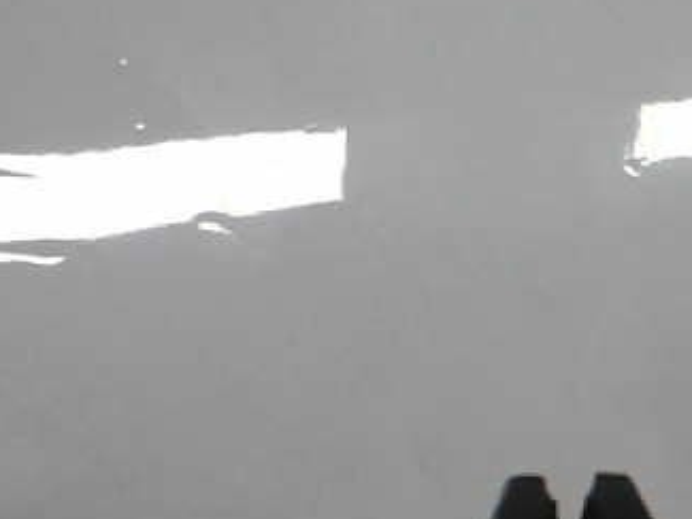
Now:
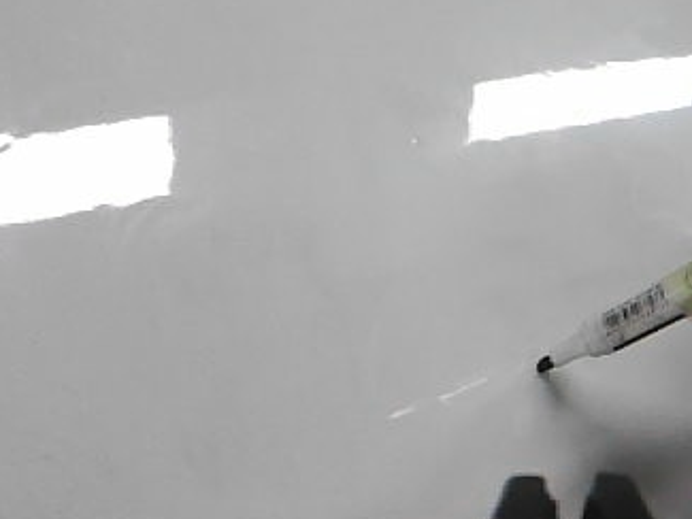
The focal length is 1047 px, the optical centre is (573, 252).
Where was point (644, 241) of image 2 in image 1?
out of view
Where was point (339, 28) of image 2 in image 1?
[554, 49]
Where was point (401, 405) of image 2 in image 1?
[600, 425]
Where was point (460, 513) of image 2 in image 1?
out of view
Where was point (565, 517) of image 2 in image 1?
on the gripper
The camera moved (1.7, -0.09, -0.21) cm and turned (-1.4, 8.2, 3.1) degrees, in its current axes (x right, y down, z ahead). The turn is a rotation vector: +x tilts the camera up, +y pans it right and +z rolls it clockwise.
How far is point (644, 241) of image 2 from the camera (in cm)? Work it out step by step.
Match in image 1: out of view, so can't triangulate
Depth ≈ 41.7 cm
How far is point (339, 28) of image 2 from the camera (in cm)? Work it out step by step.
Match in image 1: (554, 49)
Lens distortion: small
With the camera's turn undone = (554, 49) rotated by (1.4, -8.2, -3.1) degrees = (390, 25)
Disparity in x = 390 - 339 = 51 px
Pixels from centre = 390 - 573 = -183 px
Depth = (focal length · move right - pixels from centre · move ahead) / disparity = (1047 · 1.7 - (-183) · (-0.21)) / 51 = (1779.9 - 38.43) / 51 = 1741.47 / 51 = 34.1 cm
